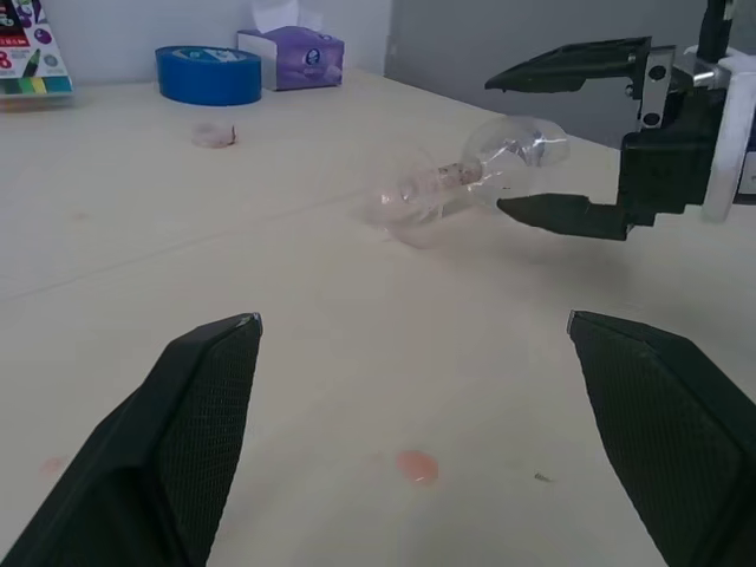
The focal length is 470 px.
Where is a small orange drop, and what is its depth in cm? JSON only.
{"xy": [416, 466], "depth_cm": 17.2}
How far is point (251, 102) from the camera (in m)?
0.558
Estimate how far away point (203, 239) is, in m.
0.284
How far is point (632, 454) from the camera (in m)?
0.079
